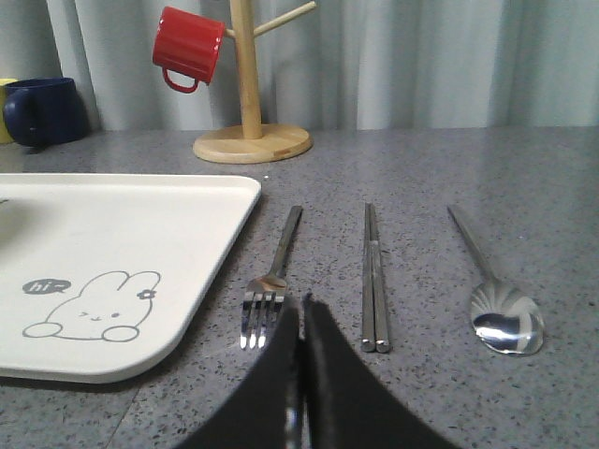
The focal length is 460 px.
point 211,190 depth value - 44.7 centimetres
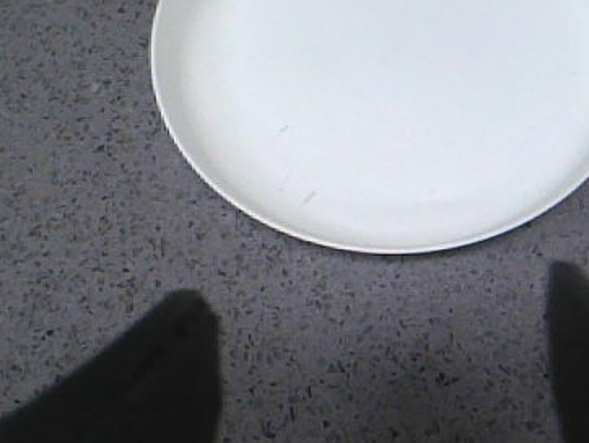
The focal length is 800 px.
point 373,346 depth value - 26.6 centimetres
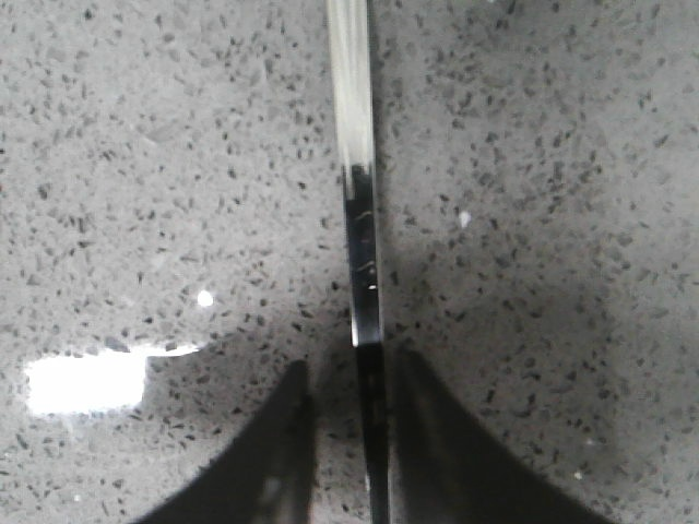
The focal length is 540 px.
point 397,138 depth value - 12.4 centimetres
